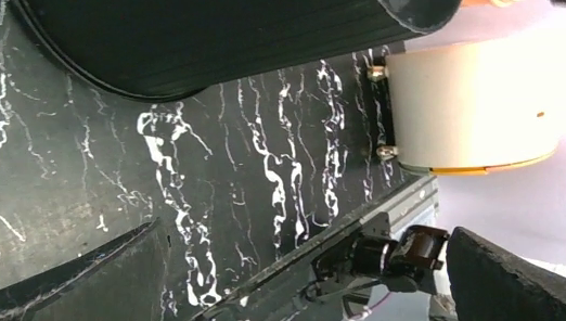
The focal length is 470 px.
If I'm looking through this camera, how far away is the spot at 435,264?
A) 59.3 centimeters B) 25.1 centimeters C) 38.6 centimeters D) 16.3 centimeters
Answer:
A) 59.3 centimeters
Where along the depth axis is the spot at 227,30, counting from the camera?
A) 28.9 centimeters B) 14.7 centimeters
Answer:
A) 28.9 centimeters
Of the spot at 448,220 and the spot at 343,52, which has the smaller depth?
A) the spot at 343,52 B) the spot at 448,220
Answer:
A) the spot at 343,52
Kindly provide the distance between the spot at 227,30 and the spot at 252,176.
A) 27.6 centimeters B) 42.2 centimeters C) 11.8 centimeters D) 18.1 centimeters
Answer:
A) 27.6 centimeters
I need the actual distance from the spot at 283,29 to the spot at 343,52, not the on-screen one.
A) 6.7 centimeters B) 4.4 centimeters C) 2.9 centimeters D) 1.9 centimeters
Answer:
B) 4.4 centimeters
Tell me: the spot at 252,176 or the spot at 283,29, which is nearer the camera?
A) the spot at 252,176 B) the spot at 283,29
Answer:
B) the spot at 283,29
